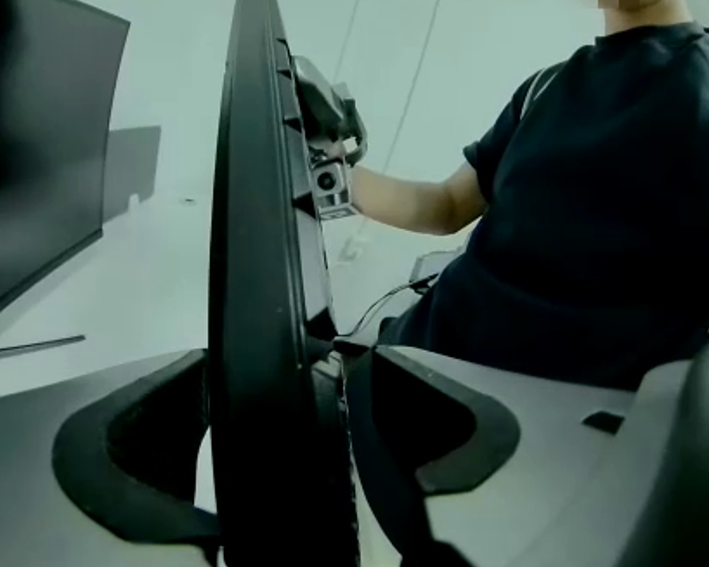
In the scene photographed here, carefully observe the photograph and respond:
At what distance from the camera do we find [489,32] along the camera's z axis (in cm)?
76.2

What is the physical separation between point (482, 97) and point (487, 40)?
0.249 metres

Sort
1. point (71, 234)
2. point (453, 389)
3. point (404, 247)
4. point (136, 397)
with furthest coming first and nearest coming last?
point (404, 247)
point (71, 234)
point (453, 389)
point (136, 397)

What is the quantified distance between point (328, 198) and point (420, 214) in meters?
0.208

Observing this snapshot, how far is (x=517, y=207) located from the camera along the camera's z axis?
0.876 ft

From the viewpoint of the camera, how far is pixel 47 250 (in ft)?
0.601

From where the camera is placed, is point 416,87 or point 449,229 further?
point 416,87

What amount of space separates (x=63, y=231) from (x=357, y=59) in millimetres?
1055

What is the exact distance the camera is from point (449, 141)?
101.8 centimetres

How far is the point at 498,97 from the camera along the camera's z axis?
93.8 cm

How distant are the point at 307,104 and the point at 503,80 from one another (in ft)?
4.050

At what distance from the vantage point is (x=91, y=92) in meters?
0.159

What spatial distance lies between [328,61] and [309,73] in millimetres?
899

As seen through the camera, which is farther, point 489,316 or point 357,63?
point 357,63

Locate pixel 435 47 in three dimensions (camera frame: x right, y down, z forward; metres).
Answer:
(0.379, -0.888, 0.783)

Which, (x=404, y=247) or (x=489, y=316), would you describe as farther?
(x=404, y=247)

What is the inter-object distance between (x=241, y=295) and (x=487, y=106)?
51.45 inches

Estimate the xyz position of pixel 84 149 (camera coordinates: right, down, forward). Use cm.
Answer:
(-34.2, -15.8, 19.2)

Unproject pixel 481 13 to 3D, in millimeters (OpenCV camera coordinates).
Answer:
(604, -1038, 710)

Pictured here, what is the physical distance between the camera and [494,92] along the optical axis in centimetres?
92.2

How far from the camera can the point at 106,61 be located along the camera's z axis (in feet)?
0.505

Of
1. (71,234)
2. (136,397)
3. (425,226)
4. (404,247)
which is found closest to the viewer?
(136,397)

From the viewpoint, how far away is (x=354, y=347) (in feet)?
5.130
